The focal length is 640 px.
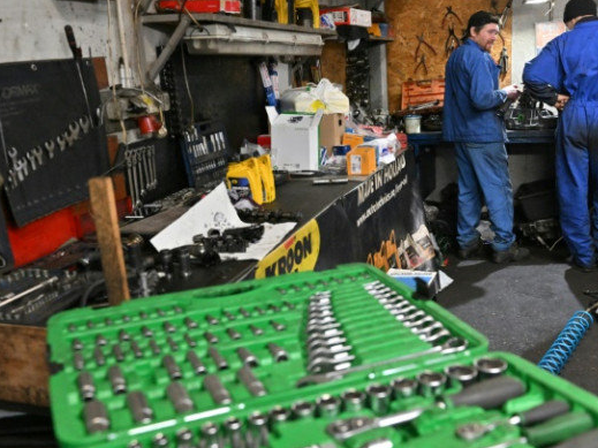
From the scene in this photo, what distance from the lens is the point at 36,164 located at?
2.15 metres

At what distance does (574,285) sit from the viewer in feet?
12.9

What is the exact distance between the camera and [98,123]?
241cm

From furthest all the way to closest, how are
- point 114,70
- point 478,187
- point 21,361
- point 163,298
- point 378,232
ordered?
point 478,187 → point 378,232 → point 114,70 → point 21,361 → point 163,298

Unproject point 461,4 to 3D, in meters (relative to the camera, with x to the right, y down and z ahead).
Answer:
(1.45, -1.96, 5.67)

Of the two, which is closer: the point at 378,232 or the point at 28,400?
the point at 28,400

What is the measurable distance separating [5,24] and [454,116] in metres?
3.14

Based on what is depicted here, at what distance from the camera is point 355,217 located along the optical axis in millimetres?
3154

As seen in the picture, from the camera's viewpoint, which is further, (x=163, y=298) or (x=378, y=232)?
(x=378, y=232)

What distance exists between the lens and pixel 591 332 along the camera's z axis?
324 centimetres

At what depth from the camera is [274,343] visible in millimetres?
1038

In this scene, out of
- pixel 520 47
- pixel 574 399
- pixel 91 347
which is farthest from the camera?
pixel 520 47

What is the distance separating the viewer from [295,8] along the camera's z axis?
12.7 ft

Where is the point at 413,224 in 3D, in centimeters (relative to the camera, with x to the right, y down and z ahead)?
(80, 0, 443)

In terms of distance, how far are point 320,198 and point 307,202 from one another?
0.29 feet

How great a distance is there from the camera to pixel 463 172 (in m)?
4.59

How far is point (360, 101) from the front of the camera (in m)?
5.61

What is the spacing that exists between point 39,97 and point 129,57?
0.61 m

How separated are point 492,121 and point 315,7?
4.65 ft

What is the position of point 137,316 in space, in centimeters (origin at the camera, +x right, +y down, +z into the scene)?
(-29, 17, 119)

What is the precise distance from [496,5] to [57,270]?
4.86m

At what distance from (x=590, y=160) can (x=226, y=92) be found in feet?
7.90

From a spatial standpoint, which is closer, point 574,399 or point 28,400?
point 574,399
